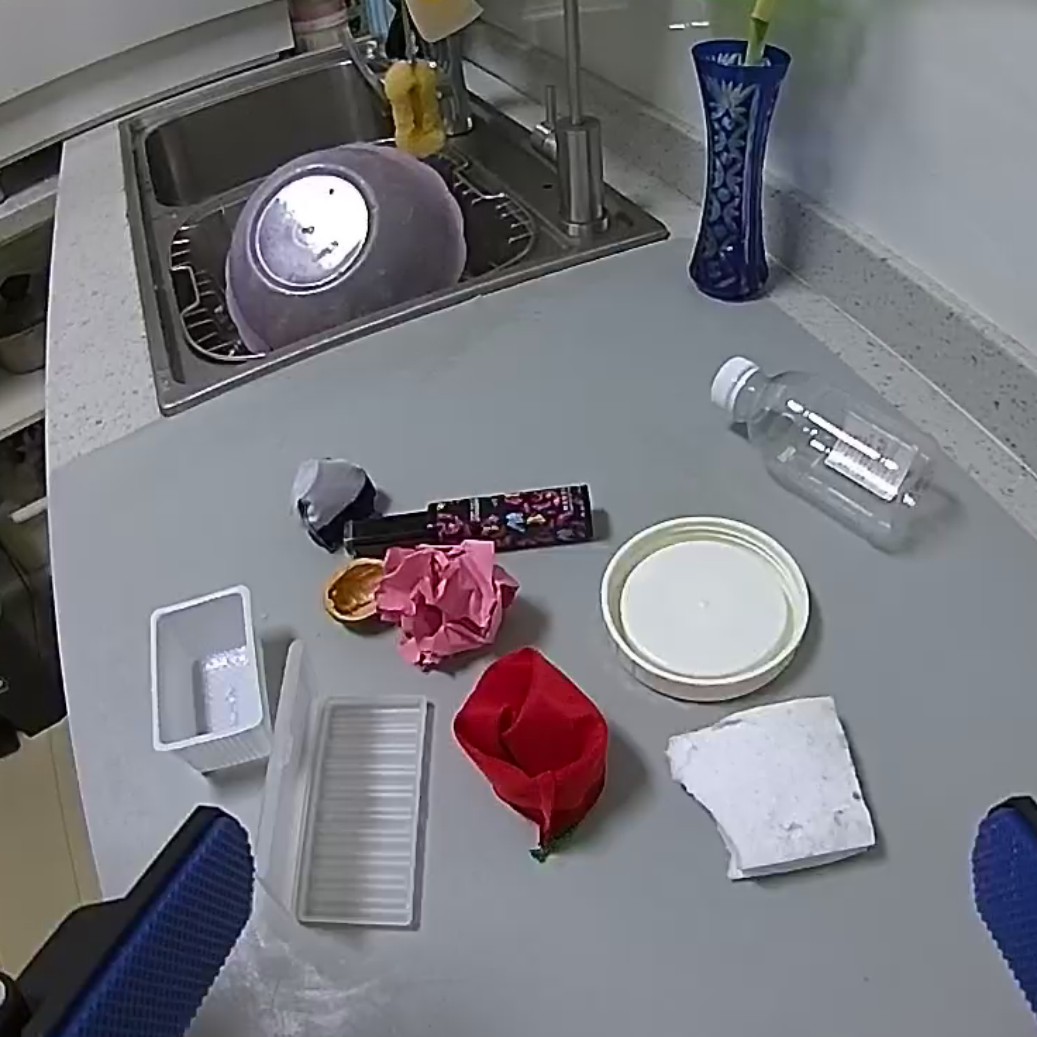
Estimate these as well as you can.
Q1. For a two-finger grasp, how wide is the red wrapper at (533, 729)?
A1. 51 mm

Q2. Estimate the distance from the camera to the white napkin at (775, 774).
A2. 335 mm

